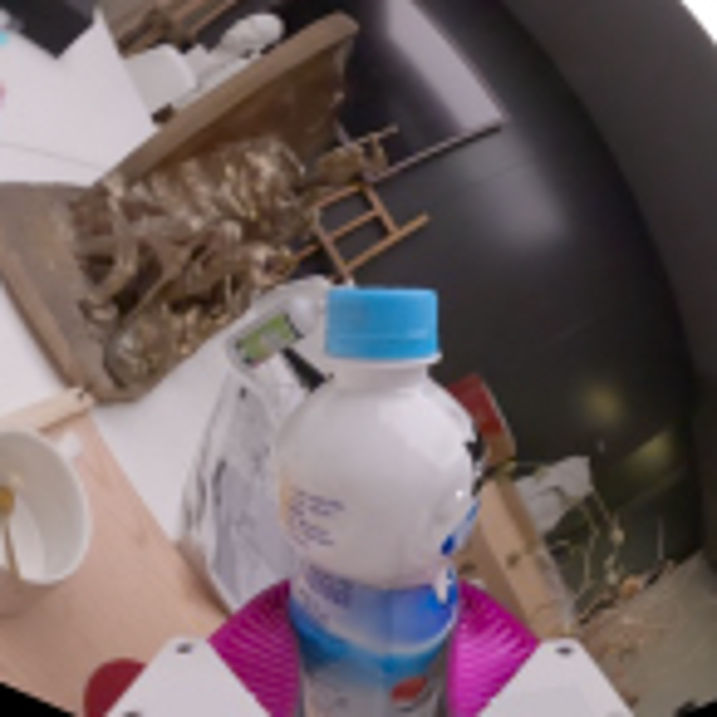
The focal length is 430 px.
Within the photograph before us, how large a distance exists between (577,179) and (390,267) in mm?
1276

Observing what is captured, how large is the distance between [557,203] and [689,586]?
3616 millimetres

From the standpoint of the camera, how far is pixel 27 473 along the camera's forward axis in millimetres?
190

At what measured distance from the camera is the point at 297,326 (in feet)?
2.19

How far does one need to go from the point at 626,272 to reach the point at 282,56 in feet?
8.49

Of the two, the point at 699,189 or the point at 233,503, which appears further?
the point at 699,189

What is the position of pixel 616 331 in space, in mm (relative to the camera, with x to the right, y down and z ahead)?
(1601, -217, 2342)

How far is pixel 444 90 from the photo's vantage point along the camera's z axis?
80.48 inches

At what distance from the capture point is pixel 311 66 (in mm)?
388

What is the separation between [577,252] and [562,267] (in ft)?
0.46

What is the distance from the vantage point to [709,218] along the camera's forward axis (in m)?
1.54

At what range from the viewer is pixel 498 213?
7.352ft

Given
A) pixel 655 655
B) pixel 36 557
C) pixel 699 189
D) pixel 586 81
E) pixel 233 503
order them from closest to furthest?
pixel 36 557
pixel 233 503
pixel 699 189
pixel 586 81
pixel 655 655

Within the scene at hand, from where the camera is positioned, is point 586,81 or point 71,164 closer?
point 71,164

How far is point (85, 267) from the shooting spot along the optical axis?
364 mm

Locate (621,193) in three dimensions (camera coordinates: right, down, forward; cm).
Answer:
(160.4, -109.6, 216.9)

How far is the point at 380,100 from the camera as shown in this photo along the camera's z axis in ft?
6.79
